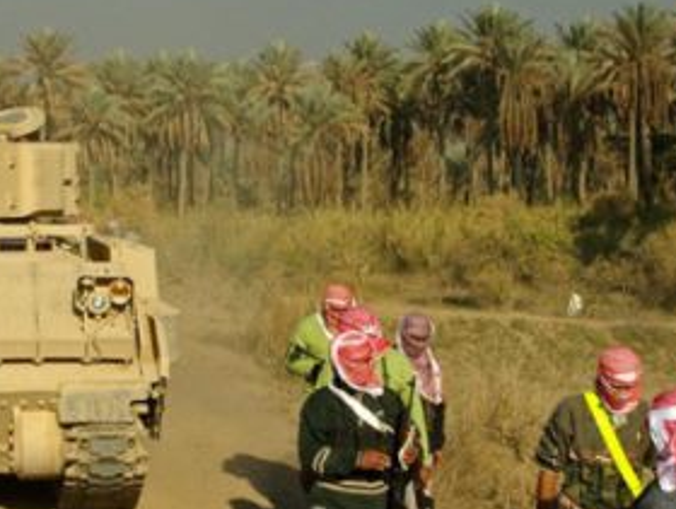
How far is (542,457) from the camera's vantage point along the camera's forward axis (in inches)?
266

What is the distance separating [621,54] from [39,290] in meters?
37.4

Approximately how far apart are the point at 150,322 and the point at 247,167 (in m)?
51.9

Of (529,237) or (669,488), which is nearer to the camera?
(669,488)

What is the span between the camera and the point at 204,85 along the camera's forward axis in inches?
2319

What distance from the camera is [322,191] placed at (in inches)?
2363

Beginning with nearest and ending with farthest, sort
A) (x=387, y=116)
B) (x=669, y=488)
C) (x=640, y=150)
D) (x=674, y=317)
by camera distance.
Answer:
(x=669, y=488) → (x=674, y=317) → (x=640, y=150) → (x=387, y=116)

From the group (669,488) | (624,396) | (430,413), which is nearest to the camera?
(669,488)

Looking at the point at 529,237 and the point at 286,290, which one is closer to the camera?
the point at 286,290

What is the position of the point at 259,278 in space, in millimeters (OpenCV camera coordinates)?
(-1600, 489, 32250)

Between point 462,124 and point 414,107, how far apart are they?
1.82 metres

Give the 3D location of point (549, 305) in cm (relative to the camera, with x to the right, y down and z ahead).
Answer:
(467, 112, 3587)

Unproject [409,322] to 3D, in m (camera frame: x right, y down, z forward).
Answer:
(0.38, 0.36, 8.62)

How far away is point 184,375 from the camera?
59.9ft

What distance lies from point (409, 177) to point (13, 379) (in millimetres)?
51240

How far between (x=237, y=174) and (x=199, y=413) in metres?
47.3

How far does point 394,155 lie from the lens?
60663 mm

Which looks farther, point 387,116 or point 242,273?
point 387,116

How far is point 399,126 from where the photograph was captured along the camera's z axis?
196ft

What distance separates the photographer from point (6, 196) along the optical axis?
39.3 feet

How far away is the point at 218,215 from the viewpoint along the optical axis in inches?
1620

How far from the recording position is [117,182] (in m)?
54.6

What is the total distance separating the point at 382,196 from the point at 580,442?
52.6 metres
